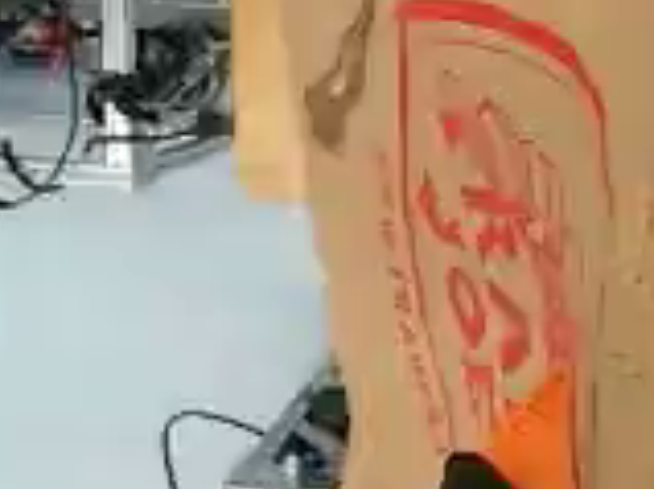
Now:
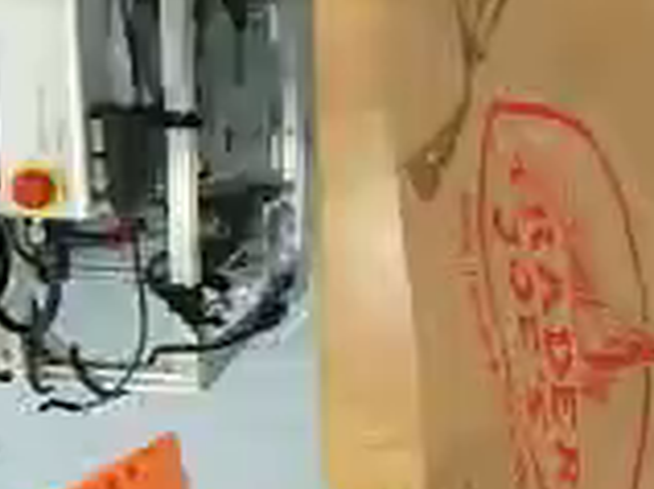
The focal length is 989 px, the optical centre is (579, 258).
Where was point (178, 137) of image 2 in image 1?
out of view
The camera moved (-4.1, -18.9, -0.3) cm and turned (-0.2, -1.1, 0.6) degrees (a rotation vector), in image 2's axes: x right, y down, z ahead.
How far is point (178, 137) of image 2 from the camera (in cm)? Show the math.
Same point in image 1: out of view, so can't triangulate
Depth: about 85.9 cm
